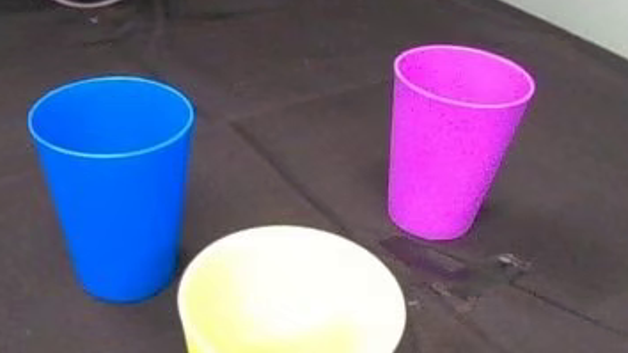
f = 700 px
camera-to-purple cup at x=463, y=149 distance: 0.311 m
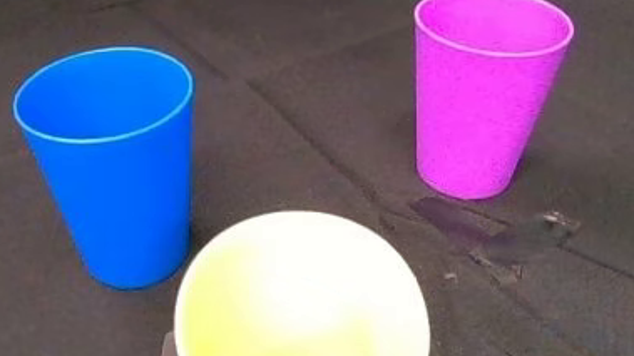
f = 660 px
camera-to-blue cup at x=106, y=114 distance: 0.273 m
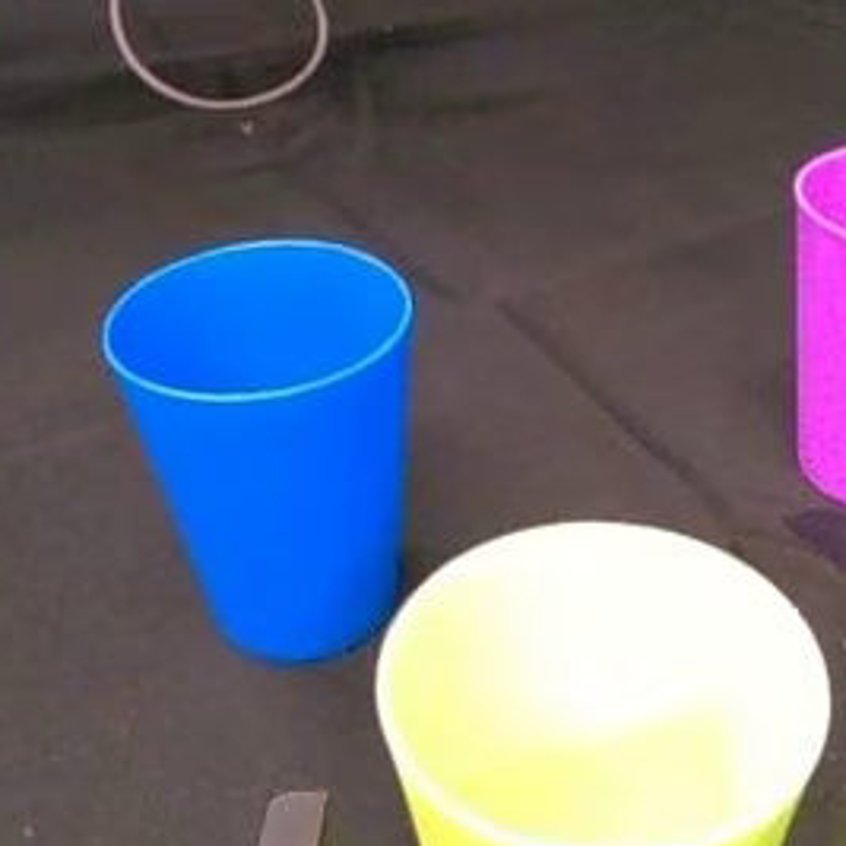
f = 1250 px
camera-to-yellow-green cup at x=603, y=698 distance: 0.207 m
